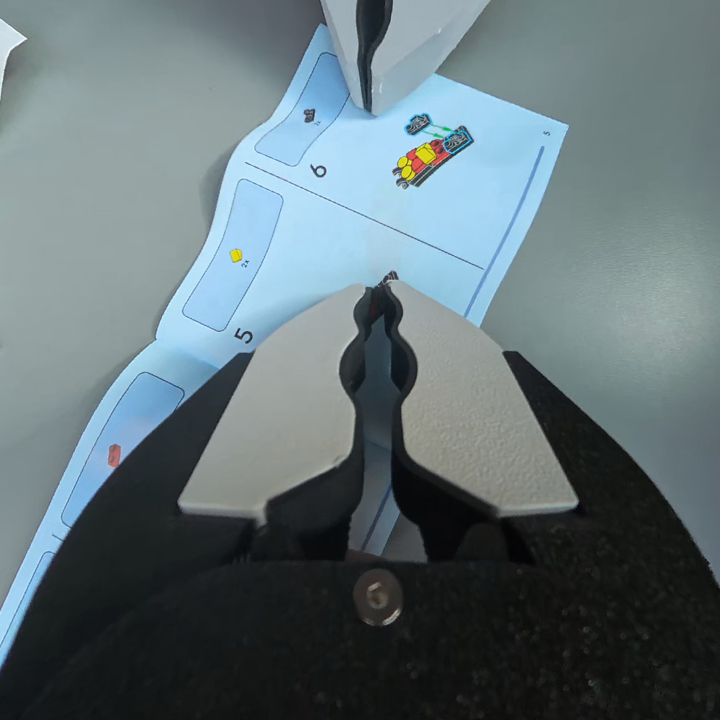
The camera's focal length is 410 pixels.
**Where along the depth axis is the light blue instruction booklet at (369, 207), counting from the camera?**
14.6 cm

**Estimate the distance from the camera to the spot at pixel (622, 451).**
7.1 cm

**Which has more distance from the camera: the spot at pixel (420, 184) or the spot at pixel (695, 706)?**
The spot at pixel (420, 184)

**The spot at pixel (586, 196) and the spot at pixel (352, 304): which one is nearer to the camera?**
The spot at pixel (352, 304)

**Tell which is farther away: the spot at pixel (673, 625) or the spot at pixel (96, 453).**
The spot at pixel (96, 453)

**Length of the straight line joining the light blue instruction booklet at (369, 207) and the spot at pixel (96, 453)?**
12.9 cm

